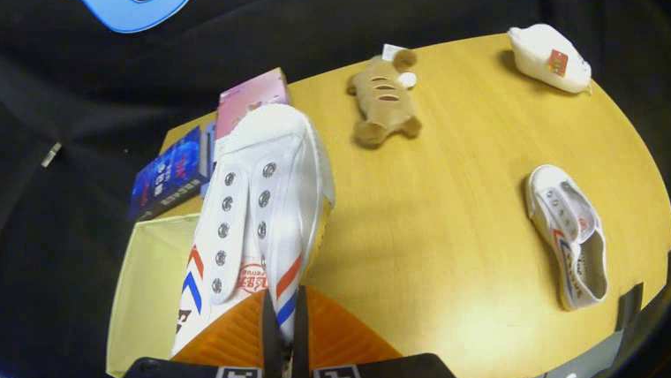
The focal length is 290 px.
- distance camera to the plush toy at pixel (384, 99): 0.486 m
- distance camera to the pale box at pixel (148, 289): 0.337 m
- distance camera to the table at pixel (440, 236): 0.390 m
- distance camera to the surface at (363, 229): 0.435 m
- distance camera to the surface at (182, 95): 0.722 m
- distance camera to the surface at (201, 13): 0.510 m
